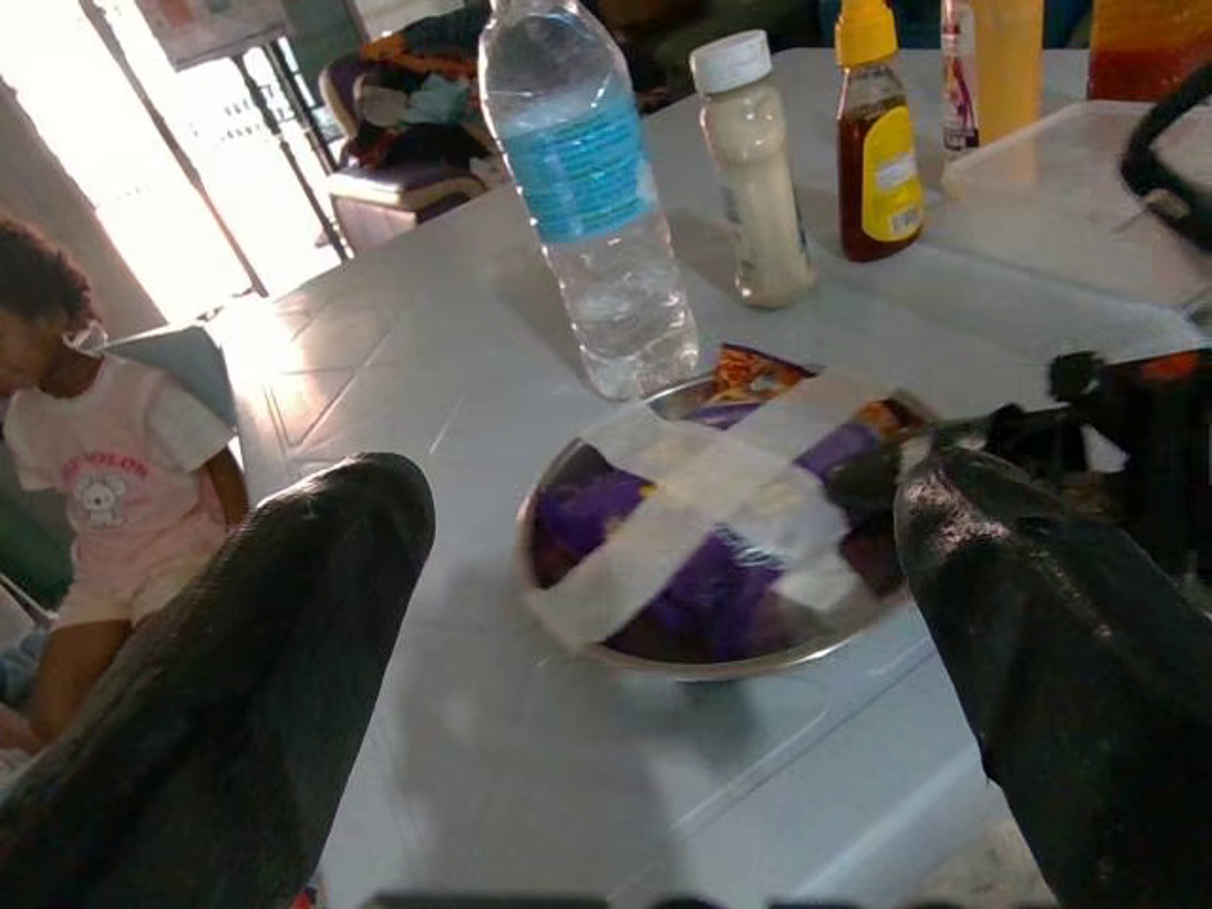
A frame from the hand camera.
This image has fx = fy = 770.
max dimension of the white bottle at <754, 169> ... 14.1 cm
the white bottle at <754, 169> real width ... 3.6 cm
farther target (the child, the metal bowl) ... The child
